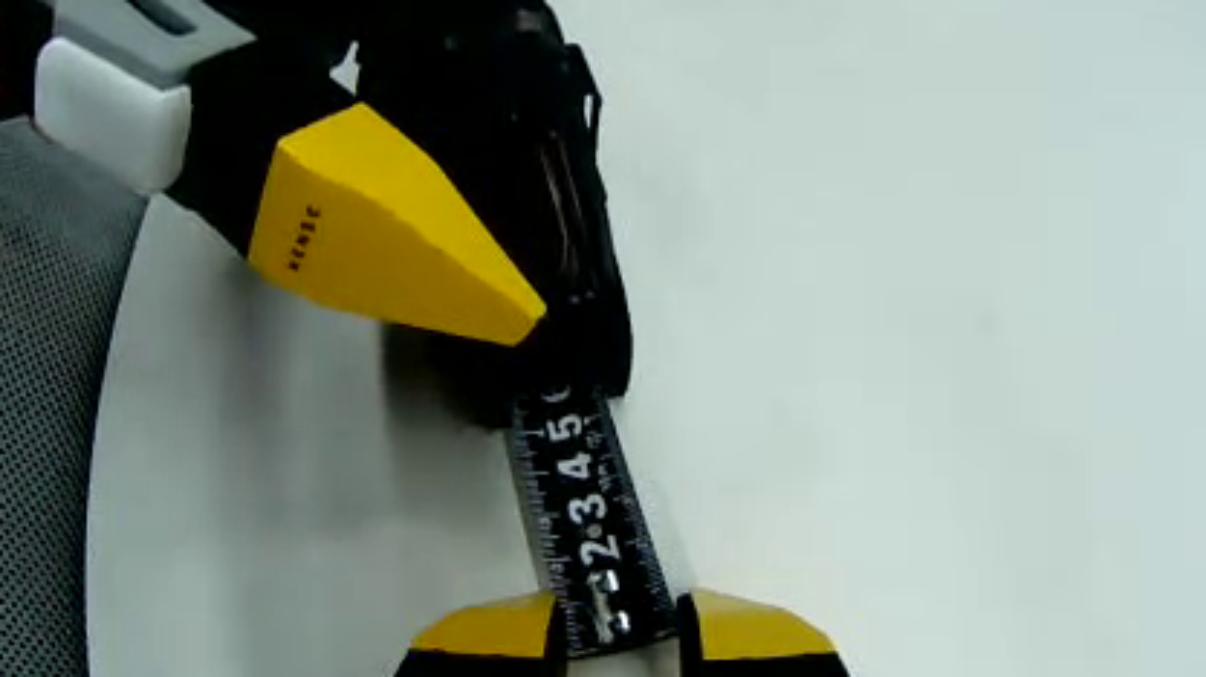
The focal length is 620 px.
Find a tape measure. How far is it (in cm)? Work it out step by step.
Pixel: (574, 484)
Opposite edges: (529, 539), (636, 503)
Size in the image = sqrt((636 - 529)^2 + (539 - 503)^2) = 113 px
Physical size ≈ 2.4 cm
Depth = focal length * physical size / size in the image = 620 * 2.4 / 113 = 13.2 cm
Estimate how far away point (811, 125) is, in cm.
20.0
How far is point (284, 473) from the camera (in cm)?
15.1
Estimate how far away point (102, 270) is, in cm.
20.8
